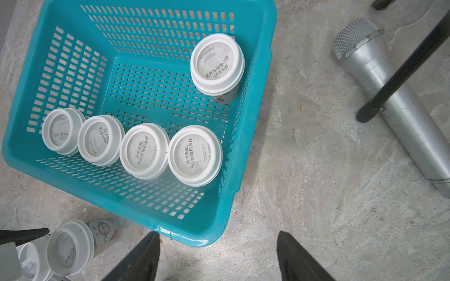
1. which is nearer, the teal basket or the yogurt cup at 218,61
yogurt cup
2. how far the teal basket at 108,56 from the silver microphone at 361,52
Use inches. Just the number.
17.2
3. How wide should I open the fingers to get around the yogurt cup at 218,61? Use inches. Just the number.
2.8
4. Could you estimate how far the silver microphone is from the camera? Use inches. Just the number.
7.9
